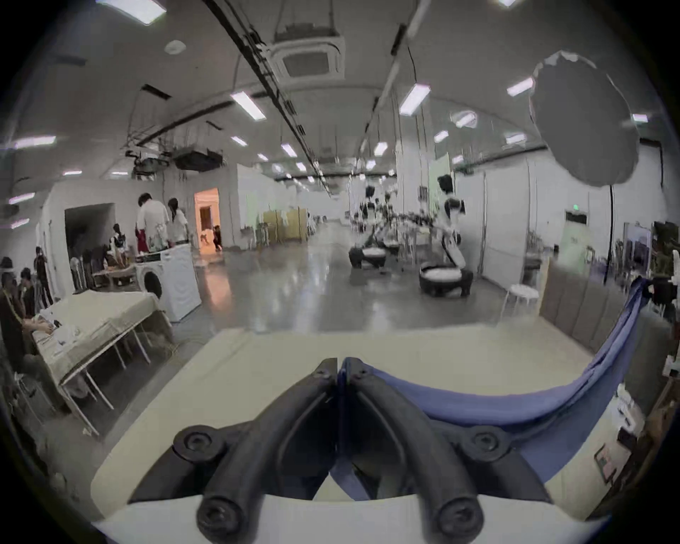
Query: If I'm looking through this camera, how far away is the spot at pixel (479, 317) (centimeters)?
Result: That's 185.7 cm.
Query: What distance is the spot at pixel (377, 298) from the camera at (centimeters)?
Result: 260.7 cm or so.
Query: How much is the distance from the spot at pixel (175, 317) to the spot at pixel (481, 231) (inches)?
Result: 183.9 in
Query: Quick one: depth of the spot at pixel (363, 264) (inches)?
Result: That's 150.2 in.
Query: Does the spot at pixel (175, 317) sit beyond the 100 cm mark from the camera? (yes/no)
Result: Yes.
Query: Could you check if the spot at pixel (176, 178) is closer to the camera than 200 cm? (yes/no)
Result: No.
